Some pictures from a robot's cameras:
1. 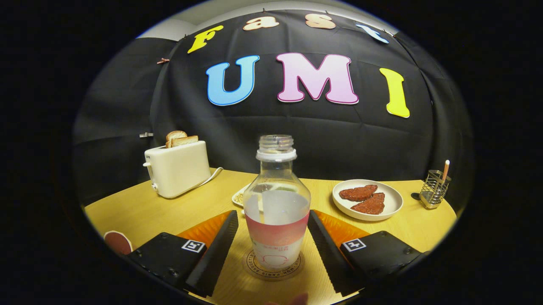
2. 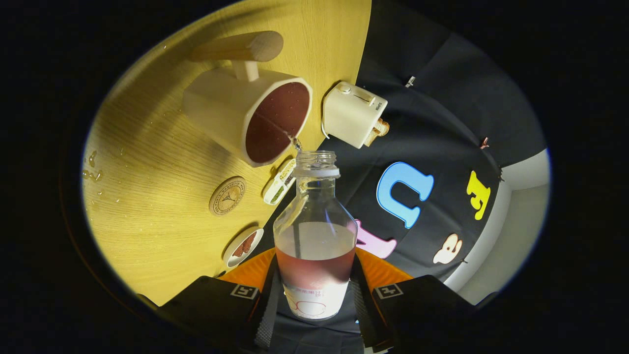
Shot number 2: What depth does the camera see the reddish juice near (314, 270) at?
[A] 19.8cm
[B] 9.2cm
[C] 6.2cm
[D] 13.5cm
B
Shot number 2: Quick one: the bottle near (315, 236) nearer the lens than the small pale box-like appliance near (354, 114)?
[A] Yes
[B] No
A
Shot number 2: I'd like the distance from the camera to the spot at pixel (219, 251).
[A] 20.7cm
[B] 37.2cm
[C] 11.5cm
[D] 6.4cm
B
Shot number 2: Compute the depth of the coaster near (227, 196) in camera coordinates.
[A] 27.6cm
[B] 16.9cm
A
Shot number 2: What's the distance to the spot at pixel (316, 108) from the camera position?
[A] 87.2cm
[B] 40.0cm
B
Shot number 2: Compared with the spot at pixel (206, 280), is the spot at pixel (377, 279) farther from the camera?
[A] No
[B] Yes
B
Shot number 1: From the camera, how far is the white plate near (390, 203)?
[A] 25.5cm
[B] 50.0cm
A
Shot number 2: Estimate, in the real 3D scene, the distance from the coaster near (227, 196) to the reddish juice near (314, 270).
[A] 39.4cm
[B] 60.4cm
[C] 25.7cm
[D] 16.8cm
C
